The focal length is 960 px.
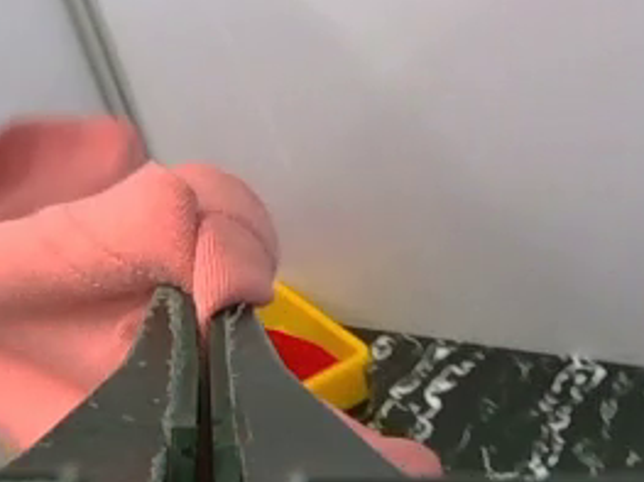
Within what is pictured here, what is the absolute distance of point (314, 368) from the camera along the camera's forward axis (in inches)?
42.64

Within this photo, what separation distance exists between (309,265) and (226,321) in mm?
1074

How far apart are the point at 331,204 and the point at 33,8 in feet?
1.38

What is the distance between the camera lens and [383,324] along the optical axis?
1.19 m

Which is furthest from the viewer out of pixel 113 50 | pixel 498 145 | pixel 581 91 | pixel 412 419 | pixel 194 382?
pixel 113 50

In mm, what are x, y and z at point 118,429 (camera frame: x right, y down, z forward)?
(-19, 18, 90)

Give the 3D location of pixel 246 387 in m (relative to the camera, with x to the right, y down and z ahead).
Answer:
(-0.008, 0.016, 0.103)

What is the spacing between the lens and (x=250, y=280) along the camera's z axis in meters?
0.14

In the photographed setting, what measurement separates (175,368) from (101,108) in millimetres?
1132

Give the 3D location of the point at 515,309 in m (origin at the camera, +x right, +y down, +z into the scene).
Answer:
(0.204, 0.072, 1.062)

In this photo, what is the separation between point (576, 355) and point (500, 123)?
27.5cm

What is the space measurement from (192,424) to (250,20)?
3.185 ft

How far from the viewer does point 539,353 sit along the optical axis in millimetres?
1069

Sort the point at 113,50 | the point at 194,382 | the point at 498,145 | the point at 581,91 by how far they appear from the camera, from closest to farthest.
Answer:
the point at 194,382 → the point at 581,91 → the point at 498,145 → the point at 113,50

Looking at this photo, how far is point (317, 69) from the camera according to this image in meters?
1.02

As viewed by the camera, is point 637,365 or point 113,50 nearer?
point 637,365

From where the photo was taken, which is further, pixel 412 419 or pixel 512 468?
pixel 412 419

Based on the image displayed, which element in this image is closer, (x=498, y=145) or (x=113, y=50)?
(x=498, y=145)

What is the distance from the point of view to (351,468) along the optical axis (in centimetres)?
8.2

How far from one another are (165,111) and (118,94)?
0.217 feet

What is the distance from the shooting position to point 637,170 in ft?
2.92

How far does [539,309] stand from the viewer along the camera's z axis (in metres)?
1.04

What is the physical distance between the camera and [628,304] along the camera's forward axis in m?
0.98
